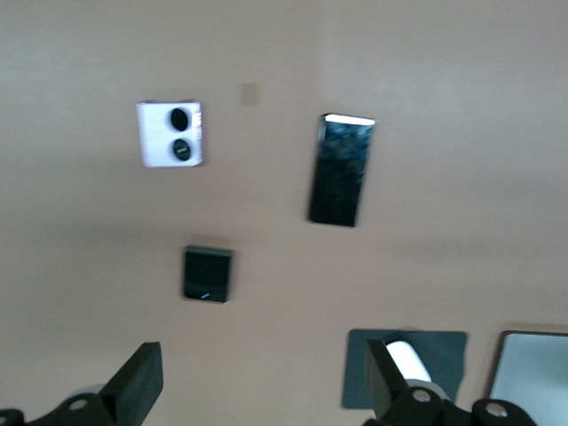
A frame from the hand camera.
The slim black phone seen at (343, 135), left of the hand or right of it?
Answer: right
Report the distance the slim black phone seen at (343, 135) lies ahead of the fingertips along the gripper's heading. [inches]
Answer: 13.0
